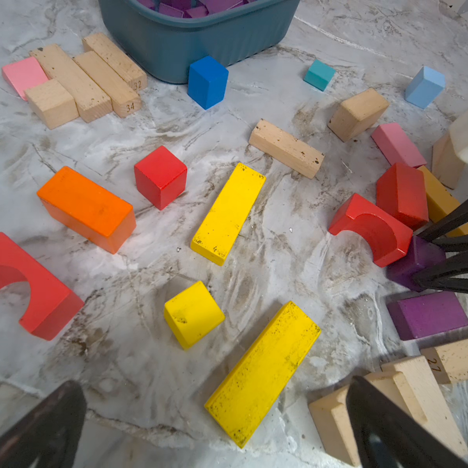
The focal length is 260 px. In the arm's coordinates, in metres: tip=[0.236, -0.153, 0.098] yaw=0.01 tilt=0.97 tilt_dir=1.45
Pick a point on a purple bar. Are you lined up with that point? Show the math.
Purple bar: at (424, 316)
Going straight down, the gripper lands at: (191, 391)
Offset right in the picture ≈ 0.178 m
Offset up in the picture ≈ 0.047 m
Picture right, in the arm's axes = (cos(yaw), sin(yaw)) = (cos(0.01), sin(0.01)) = (1.000, 0.010)
Picture up, in the arm's axes = (-sin(yaw), cos(yaw)) = (-0.010, 1.000)
Move = offset right · picture right + offset up · picture up = 0.178 · (1.000, 0.010) + 0.047 · (-0.010, 1.000) = (0.178, 0.049) m
New position = tip + move = (0.236, -0.153) + (0.178, 0.049) = (0.414, -0.104) m
Length of the move = √(0.178² + 0.049²) = 0.185 m
Lined up (within 0.02 m)? 0.185 ≥ 0.02, so no
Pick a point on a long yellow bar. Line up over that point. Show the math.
Long yellow bar: at (242, 400)
Going straight down, the gripper lands at: (191, 391)
Offset right in the picture ≈ 0.029 m
Offset up in the picture ≈ -0.005 m
Picture right, in the arm's axes = (cos(yaw), sin(yaw)) = (cos(0.01), sin(0.01)) = (1.000, 0.010)
Picture up, in the arm's axes = (-sin(yaw), cos(yaw)) = (-0.010, 1.000)
Move = offset right · picture right + offset up · picture up = 0.029 · (1.000, 0.010) + (-0.005) · (-0.010, 1.000) = (0.029, -0.005) m
New position = tip + move = (0.236, -0.153) + (0.029, -0.005) = (0.265, -0.158) m
Length of the move = √(0.029² + (-0.005)²) = 0.029 m
Lined up already (within 0.02 m)? 0.029 ≥ 0.02, so no
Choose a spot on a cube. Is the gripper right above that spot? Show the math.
Cube: at (159, 171)
Going straight down, the gripper lands at: (191, 391)
Offset right in the picture ≈ -0.033 m
Offset up in the picture ≈ 0.135 m
Picture right, in the arm's axes = (cos(yaw), sin(yaw)) = (cos(0.01), sin(0.01)) = (1.000, 0.010)
Picture up, in the arm's axes = (-sin(yaw), cos(yaw)) = (-0.010, 1.000)
Move = offset right · picture right + offset up · picture up = -0.033 · (1.000, 0.010) + 0.135 · (-0.010, 1.000) = (-0.034, 0.135) m
New position = tip + move = (0.236, -0.153) + (-0.034, 0.135) = (0.202, -0.018) m
Length of the move = √((-0.034)² + 0.135²) = 0.139 m
Lined up (within 0.02 m)? 0.139 ≥ 0.02, so no
